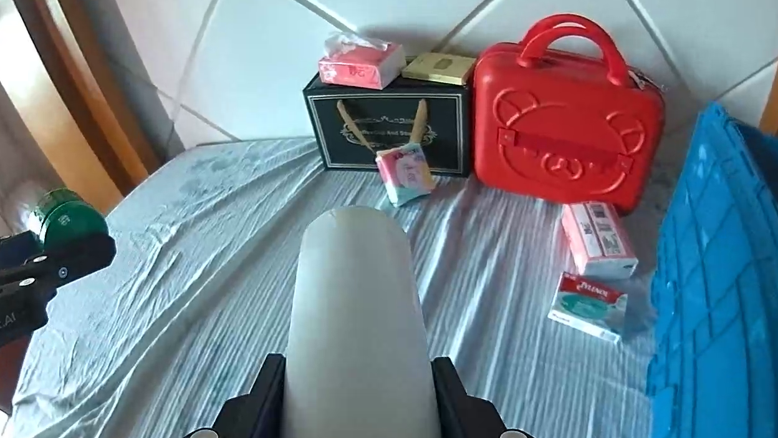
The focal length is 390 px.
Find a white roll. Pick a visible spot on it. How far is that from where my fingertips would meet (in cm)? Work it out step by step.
Where the fingertips would meet: pixel (363, 371), depth ~ 12.9 cm
White roll: pixel (358, 339), depth ~ 10.1 cm
Ahead = object depth - fingertip depth = 10.1 - 12.9 = -2.8 cm
Right of the fingertips ~ -0.1 cm
Down from the fingertips ~ -1.7 cm
Straight-line distance = sqrt(ahead**2 + right**2 + down**2) = sqrt((-2.8)**2 + (-0.1)**2 + (-1.7)**2) = 3.3 cm
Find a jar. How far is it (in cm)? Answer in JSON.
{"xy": [65, 220], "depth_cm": 15.5}
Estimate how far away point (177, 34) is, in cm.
68.8
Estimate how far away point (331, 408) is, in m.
0.087
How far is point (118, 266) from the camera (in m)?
0.699
